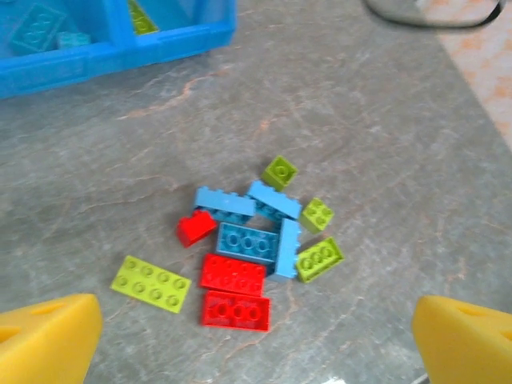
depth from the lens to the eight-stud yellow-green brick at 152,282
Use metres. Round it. approx. 0.29 m
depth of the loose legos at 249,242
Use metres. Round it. approx. 0.34 m
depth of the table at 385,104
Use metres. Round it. approx. 0.55 m
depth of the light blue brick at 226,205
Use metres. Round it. approx. 0.33 m
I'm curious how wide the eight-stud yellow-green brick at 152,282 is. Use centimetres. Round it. approx. 3 cm
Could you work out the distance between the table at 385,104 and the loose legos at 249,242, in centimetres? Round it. approx. 39 cm
